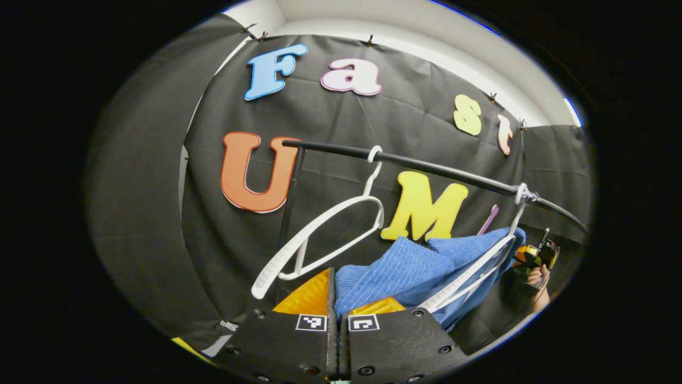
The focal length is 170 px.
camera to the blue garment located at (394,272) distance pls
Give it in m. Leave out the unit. 0.103
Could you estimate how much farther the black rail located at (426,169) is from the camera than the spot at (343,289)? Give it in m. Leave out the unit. 0.090
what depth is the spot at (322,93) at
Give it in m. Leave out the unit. 0.495
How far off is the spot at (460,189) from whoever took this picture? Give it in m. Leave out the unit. 0.556
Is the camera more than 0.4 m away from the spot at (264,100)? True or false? true
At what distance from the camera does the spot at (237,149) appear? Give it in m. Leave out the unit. 0.499
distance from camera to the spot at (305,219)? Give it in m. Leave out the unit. 0.574
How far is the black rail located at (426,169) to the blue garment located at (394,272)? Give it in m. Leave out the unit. 0.142
